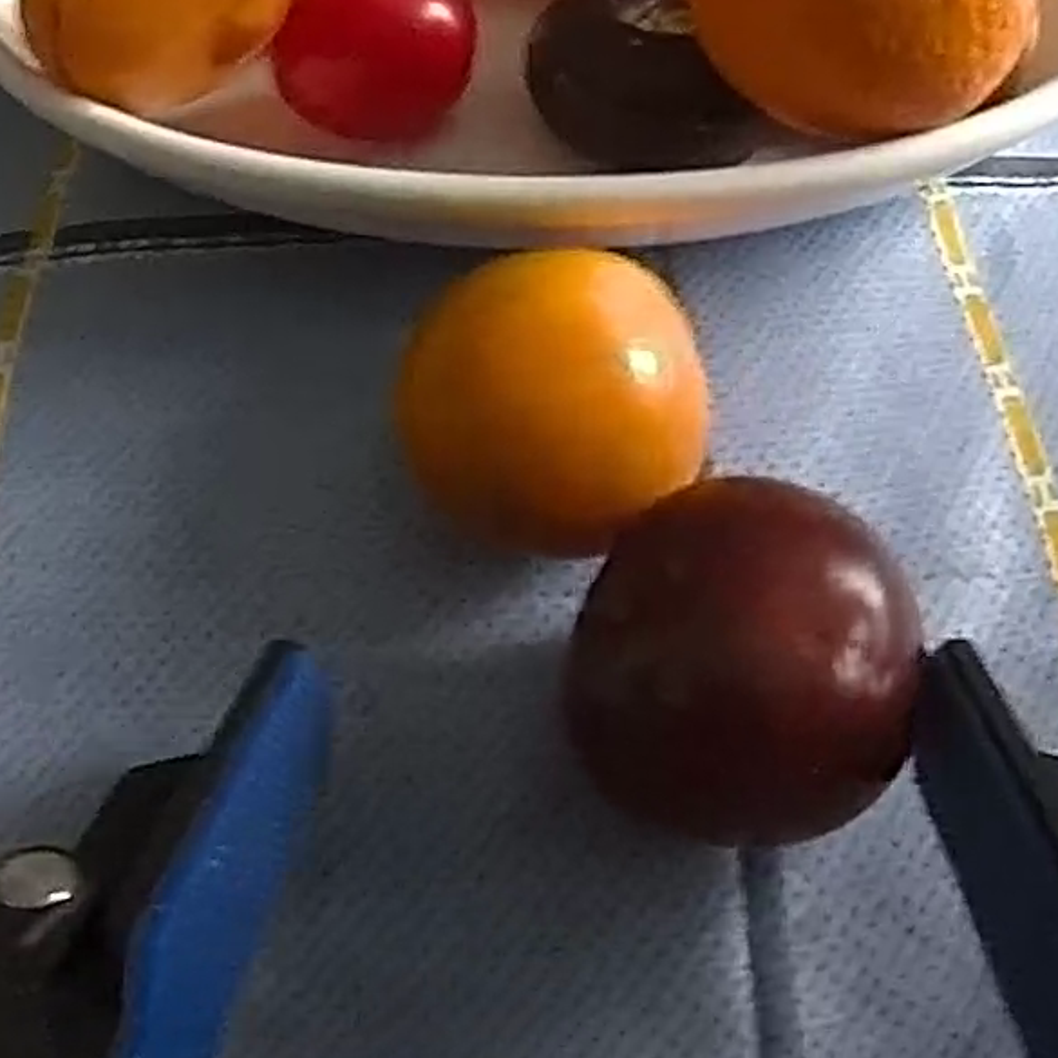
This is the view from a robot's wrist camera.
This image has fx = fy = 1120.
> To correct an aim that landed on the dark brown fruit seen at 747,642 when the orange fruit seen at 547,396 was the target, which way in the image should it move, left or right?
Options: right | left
left
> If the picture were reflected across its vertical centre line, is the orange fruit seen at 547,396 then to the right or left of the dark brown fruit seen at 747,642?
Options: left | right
right
